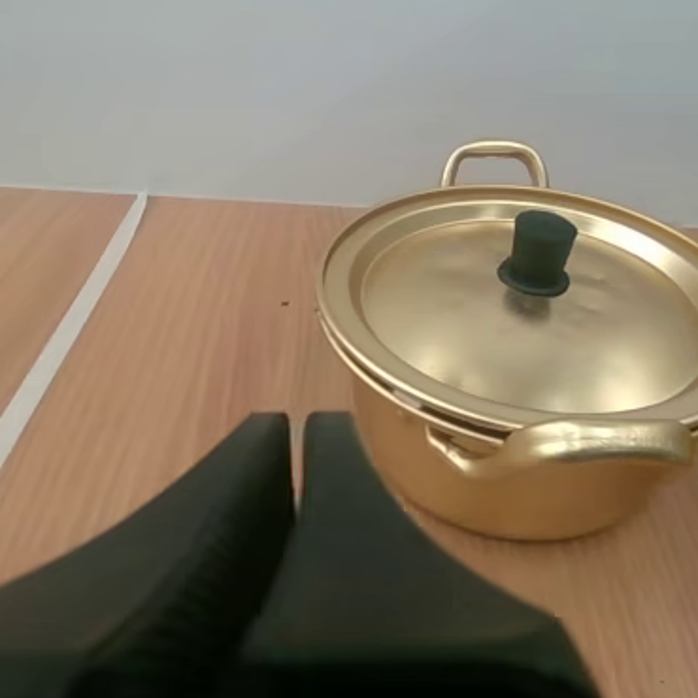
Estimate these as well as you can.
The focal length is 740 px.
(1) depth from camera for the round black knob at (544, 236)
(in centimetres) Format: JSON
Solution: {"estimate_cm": 26.9}
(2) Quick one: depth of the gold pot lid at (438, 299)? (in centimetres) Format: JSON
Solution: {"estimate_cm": 27.6}
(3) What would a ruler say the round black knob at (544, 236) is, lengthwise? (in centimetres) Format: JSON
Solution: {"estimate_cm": 3.1}
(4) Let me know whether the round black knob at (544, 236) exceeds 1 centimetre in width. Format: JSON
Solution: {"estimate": true}
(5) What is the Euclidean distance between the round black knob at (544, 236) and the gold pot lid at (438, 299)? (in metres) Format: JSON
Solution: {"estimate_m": 0.045}
